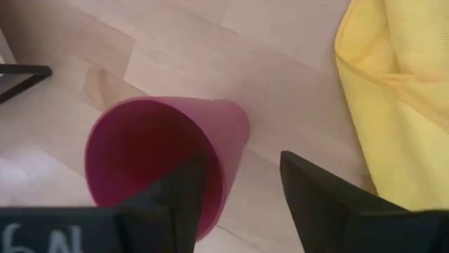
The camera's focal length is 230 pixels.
How far should the end effector advance along its axis to be level with the red cup?
(1) 7.1 cm (2) 2.6 cm (3) 4.3 cm
(3) 4.3 cm
Q: lateral offset of the red cup from the end effector's fingertips.
(1) right: 5.6 cm (2) left: 5.6 cm
(2) left: 5.6 cm
